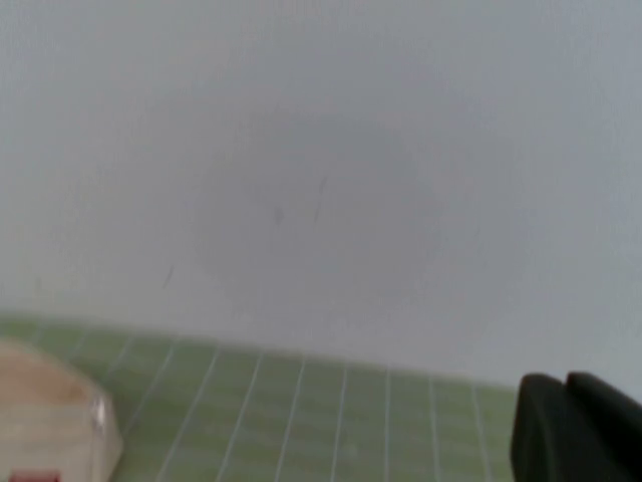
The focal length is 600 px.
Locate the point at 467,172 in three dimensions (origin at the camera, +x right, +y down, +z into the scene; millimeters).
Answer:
(145, -71, 565)

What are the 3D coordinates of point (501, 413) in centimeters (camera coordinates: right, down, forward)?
(20.0, 17.5, 64.4)

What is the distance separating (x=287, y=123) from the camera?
557 millimetres

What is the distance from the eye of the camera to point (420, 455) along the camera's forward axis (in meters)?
0.569

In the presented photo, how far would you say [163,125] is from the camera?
567mm

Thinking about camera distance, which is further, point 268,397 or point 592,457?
point 268,397

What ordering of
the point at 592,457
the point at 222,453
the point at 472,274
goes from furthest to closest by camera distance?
the point at 472,274, the point at 222,453, the point at 592,457

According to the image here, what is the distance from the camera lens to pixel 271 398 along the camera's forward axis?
59.5cm

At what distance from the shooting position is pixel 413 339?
0.662 m

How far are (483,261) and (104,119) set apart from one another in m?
0.391

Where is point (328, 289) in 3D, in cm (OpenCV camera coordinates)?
(1.7, 4.5, 63.8)

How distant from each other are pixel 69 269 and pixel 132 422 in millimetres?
204

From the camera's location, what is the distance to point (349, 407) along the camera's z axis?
607 mm

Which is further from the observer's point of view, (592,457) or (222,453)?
(222,453)

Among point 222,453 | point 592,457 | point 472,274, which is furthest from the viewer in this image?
point 472,274

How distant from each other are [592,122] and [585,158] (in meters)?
0.033

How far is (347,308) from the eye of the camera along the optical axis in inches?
25.52

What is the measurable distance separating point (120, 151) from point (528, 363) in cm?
48.0

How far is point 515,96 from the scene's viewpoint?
1.743ft

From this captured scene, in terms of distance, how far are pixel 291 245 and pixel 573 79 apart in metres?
0.298

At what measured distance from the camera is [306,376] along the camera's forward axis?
635mm

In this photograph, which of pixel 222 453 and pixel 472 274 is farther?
pixel 472 274

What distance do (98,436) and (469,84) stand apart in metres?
0.420
